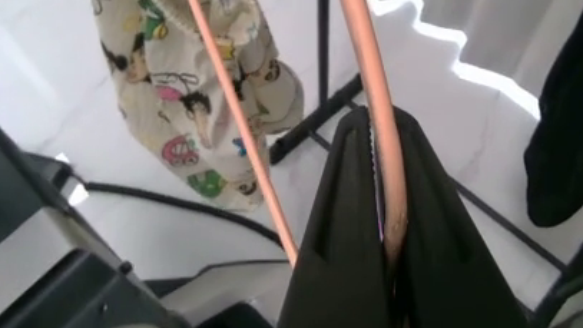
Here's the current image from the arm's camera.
Which is nearer to us in this shot, the spot at pixel (13, 40) or the spot at pixel (513, 121)?
The spot at pixel (513, 121).
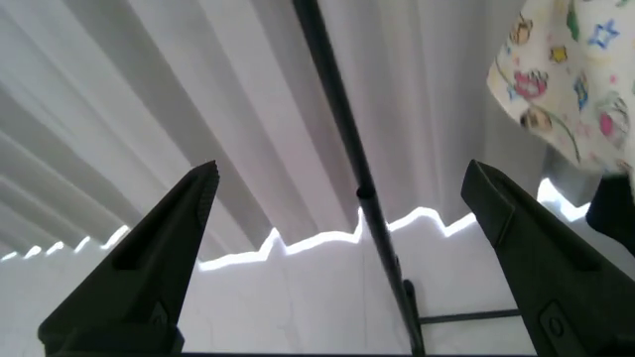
Which is nearer to us in this shot, the spot at pixel (442, 68) or the spot at pixel (612, 252)?
The spot at pixel (442, 68).
